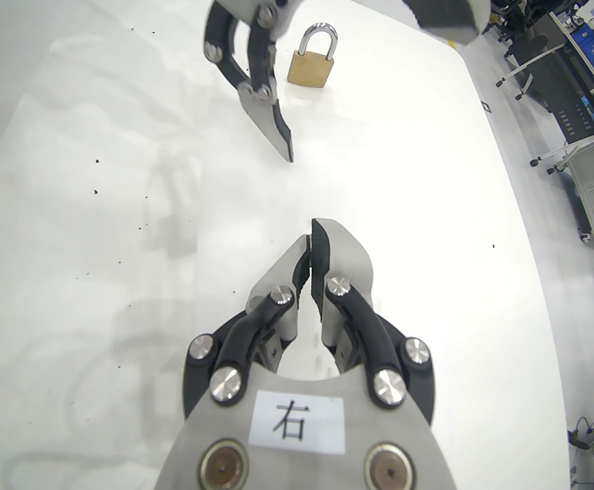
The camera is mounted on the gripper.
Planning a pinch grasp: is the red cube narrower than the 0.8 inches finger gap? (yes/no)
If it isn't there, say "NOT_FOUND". NOT_FOUND
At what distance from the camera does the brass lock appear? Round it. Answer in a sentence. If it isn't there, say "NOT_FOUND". The brass lock is at a depth of 9 inches.
